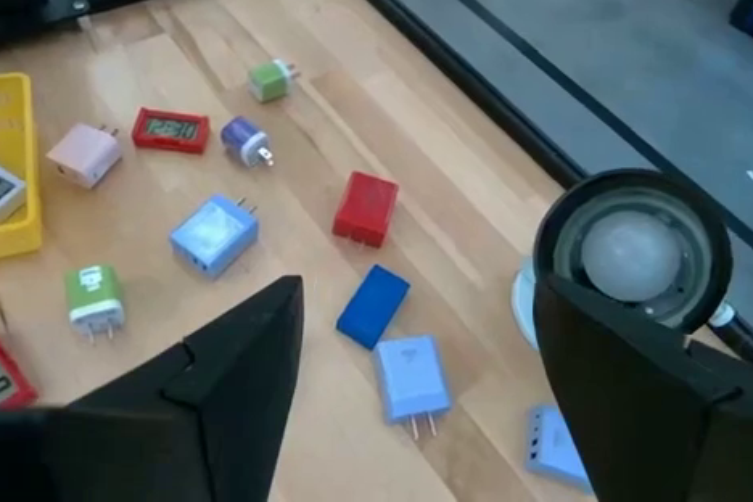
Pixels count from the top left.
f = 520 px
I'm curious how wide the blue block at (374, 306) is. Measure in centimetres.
Looks like 3.6 centimetres.
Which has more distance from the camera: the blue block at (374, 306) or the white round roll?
I think the blue block.
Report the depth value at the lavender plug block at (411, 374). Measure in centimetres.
38.1 centimetres from the camera.
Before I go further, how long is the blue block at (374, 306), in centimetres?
I'd say 6.4 centimetres.
